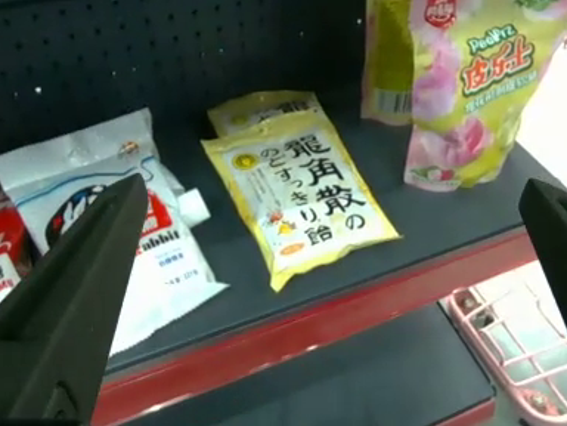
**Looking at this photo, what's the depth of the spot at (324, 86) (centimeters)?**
62.3

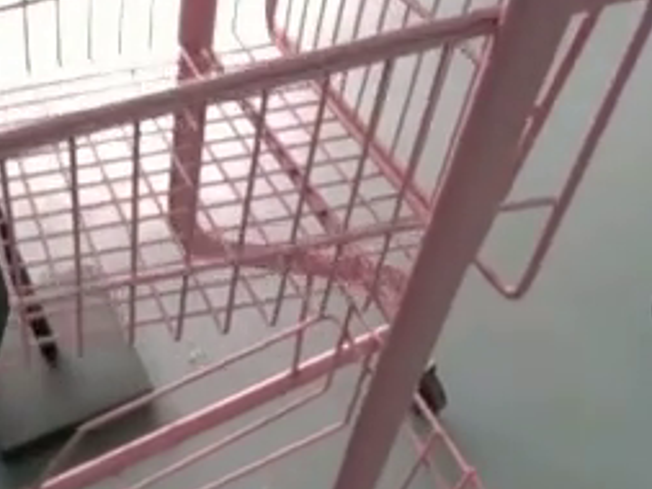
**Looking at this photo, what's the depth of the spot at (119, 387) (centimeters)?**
113.4

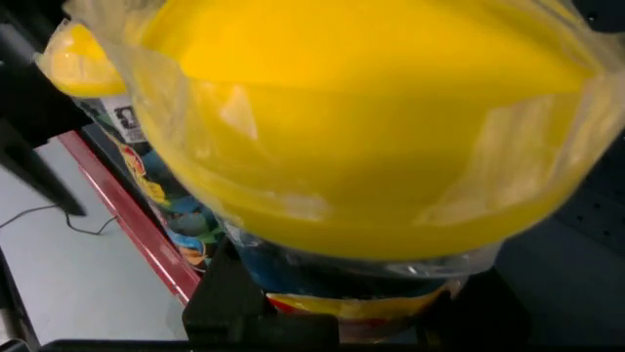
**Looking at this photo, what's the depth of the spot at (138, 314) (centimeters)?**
112.3

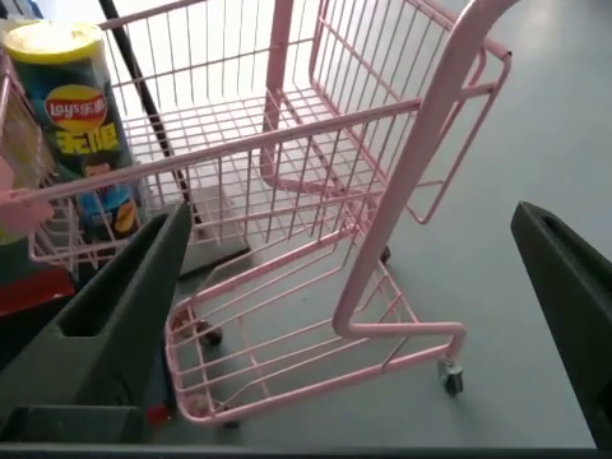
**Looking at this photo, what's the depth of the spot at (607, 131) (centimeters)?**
146.7

